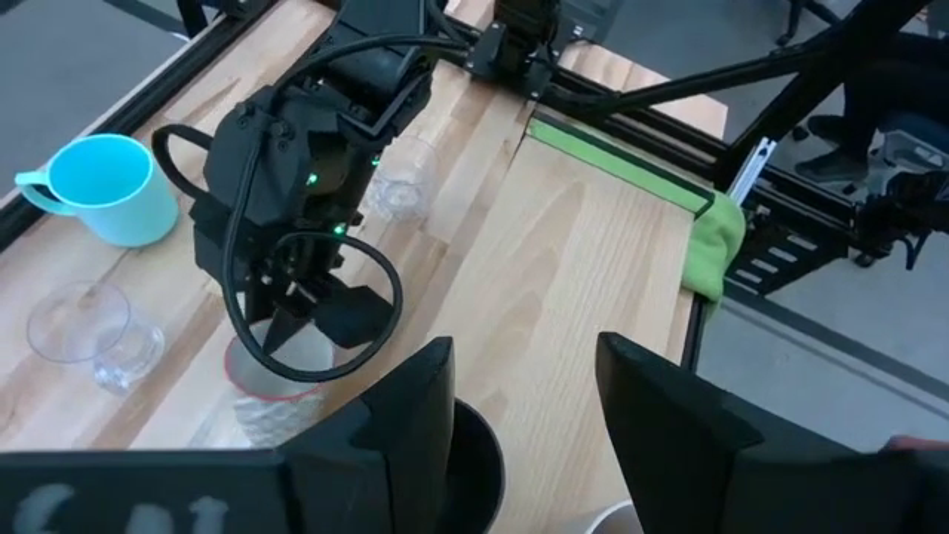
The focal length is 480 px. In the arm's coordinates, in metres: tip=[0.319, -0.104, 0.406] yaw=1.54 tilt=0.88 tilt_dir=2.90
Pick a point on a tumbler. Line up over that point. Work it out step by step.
Tumbler: at (478, 451)
Where the gripper would land: (384, 492)
Offset right in the picture ≈ 0.028 m
Offset up in the picture ≈ 0.002 m
Picture right, in the arm's axes = (cos(yaw), sin(yaw)) = (cos(1.54), sin(1.54)) = (0.031, 1.000)
Picture up, in the arm's axes = (-sin(yaw), cos(yaw)) = (-1.000, 0.031)
Move = offset right · picture right + offset up · picture up = 0.028 · (0.031, 1.000) + 0.002 · (-1.000, 0.031) = (-0.001, 0.028) m
Target = tip + move = (0.319, -0.104) + (-0.001, 0.028) = (0.318, -0.076) m
Length of the move = √((-0.001)² + 0.028²) = 0.028 m
Lined up to begin with (within 0.02 m)? 0.028 ≥ 0.02, so no
